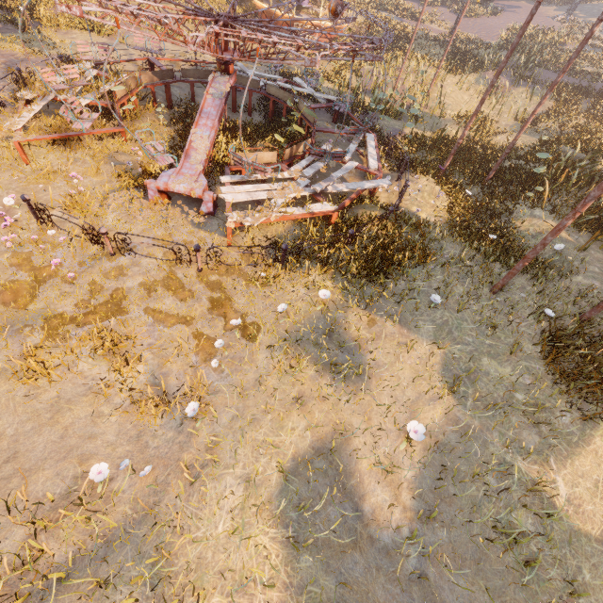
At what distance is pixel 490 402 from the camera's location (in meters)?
5.88

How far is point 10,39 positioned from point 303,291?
61.1 ft

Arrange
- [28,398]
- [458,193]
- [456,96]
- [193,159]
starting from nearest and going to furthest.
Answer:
[28,398]
[193,159]
[458,193]
[456,96]

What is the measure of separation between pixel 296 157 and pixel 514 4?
5368 cm

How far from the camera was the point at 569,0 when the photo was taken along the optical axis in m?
38.7

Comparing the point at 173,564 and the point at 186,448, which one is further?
the point at 186,448

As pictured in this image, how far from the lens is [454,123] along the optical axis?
15.9 meters

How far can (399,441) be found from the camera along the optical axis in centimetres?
546

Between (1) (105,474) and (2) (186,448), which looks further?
(2) (186,448)

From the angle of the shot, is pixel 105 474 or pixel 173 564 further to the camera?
pixel 105 474

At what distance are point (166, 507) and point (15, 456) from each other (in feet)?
8.09

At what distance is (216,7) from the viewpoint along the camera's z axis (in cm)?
2258

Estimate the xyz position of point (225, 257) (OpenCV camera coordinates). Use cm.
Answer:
(-192, -111, 765)

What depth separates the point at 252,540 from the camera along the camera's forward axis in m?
4.10

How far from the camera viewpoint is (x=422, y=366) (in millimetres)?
6281

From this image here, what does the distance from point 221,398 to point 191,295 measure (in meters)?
2.44

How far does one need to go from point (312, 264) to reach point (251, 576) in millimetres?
5892

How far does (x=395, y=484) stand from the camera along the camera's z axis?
502 centimetres

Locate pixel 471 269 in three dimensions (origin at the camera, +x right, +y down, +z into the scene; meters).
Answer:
(4.44, -0.82, 7.88)

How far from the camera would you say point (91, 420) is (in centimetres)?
499

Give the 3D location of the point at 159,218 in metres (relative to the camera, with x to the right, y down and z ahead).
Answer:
(-3.80, -2.23, 8.08)

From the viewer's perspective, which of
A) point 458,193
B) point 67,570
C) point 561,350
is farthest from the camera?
point 458,193

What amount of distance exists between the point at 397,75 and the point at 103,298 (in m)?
22.1
